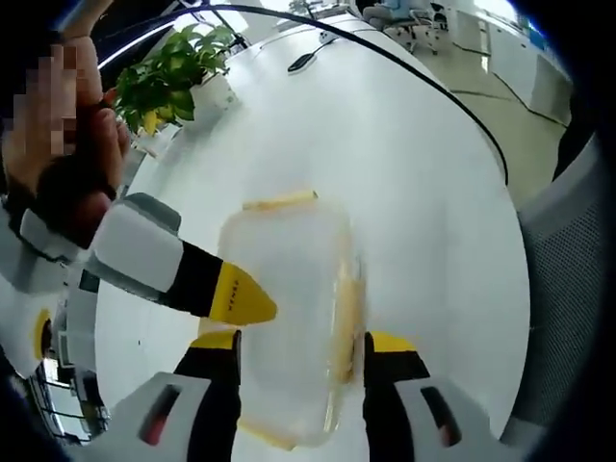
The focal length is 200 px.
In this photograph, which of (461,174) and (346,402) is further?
(461,174)

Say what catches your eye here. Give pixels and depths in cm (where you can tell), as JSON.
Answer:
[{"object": "black cable", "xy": [384, 53]}, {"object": "potted plant", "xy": [179, 77]}, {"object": "clear plastic container", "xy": [290, 279]}, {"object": "white table", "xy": [423, 192], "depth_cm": 18.2}, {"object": "grey mesh chair", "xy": [568, 279]}]

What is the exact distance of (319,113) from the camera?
289mm

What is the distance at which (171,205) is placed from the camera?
375 millimetres

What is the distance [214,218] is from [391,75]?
0.411 m

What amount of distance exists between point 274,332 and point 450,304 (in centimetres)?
17.1

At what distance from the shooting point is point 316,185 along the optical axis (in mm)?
237

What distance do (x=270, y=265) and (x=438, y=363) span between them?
0.198 m

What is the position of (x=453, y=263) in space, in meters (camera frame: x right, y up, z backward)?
(0.135, -0.023, -0.149)

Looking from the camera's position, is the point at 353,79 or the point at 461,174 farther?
the point at 353,79

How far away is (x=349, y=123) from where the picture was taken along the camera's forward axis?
25.4cm

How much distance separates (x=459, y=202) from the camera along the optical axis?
0.162m

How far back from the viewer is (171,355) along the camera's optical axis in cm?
23.2

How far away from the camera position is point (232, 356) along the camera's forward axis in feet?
0.250

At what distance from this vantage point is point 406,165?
0.200m

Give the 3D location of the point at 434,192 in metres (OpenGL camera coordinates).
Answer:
(0.134, 0.047, -0.177)

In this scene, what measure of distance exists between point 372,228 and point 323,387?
16.1 cm

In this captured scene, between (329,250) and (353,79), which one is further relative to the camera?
(353,79)
